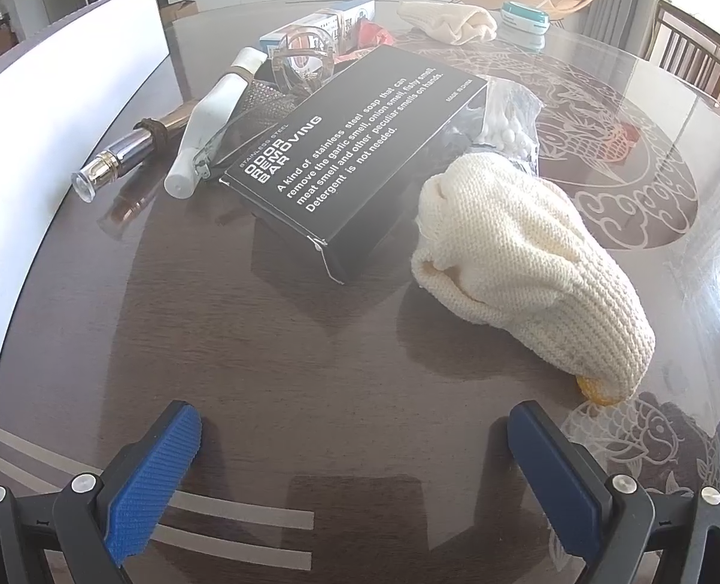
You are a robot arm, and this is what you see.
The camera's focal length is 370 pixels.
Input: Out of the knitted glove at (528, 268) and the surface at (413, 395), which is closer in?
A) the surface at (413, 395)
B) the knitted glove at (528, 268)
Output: B) the knitted glove at (528, 268)
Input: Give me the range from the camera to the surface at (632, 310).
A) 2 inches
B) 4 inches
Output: B) 4 inches
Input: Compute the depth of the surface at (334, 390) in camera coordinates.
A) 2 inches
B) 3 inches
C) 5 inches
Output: C) 5 inches
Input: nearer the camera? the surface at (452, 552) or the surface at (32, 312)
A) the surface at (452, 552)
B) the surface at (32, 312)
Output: A) the surface at (452, 552)
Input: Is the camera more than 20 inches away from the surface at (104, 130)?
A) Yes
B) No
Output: B) No
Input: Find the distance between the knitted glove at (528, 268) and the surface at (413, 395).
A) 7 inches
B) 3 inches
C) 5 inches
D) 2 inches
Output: D) 2 inches
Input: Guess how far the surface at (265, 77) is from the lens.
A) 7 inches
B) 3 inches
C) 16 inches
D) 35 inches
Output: A) 7 inches
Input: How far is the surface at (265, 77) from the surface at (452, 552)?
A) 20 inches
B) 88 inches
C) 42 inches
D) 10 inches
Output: D) 10 inches
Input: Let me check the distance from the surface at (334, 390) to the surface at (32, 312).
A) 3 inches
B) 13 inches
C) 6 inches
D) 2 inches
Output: C) 6 inches
